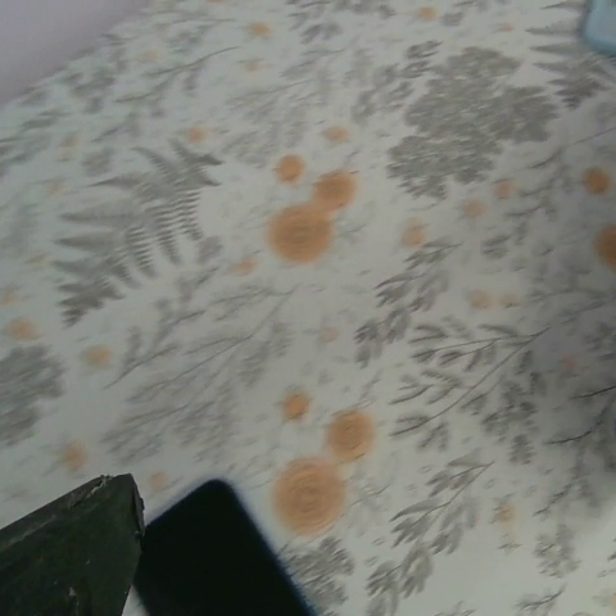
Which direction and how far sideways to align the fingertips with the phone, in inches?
3.9 inches to the left.
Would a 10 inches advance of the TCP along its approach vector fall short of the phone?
No.
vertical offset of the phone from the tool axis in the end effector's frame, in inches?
7.3 inches down.
